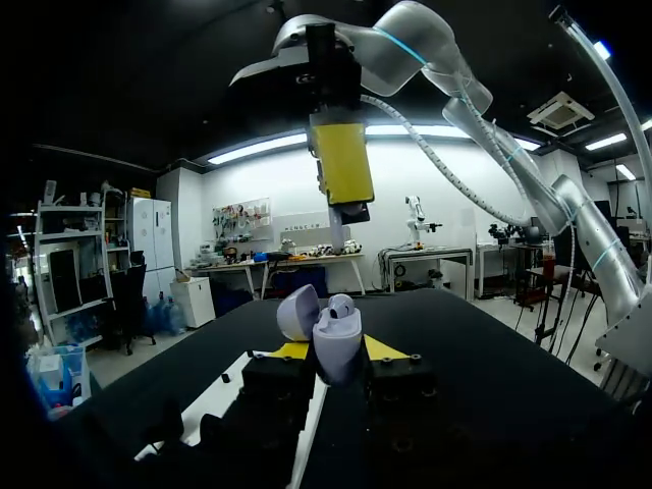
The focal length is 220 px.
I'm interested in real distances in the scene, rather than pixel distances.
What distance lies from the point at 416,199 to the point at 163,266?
3.79 meters

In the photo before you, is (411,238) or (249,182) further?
(249,182)

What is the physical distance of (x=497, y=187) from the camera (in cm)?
280.0

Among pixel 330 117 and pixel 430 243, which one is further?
pixel 430 243

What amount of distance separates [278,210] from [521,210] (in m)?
4.16

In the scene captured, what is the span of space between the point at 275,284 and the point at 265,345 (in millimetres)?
2512

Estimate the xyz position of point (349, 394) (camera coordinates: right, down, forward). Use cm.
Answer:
(1.1, 17.1, 22.7)

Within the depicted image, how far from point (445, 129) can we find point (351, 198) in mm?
3452

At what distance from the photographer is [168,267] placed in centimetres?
257.9

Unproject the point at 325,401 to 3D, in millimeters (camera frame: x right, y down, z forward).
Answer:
(-19, 175, 215)

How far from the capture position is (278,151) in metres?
3.14

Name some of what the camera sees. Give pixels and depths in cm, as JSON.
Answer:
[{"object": "case", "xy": [336, 337], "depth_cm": 9.9}]

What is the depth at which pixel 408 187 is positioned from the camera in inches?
116.81

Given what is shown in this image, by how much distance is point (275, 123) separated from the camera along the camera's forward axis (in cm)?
266.3

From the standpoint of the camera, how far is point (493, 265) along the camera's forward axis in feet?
9.23

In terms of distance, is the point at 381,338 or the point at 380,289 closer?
the point at 381,338

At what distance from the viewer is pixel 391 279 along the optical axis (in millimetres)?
2332

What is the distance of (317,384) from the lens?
244 mm
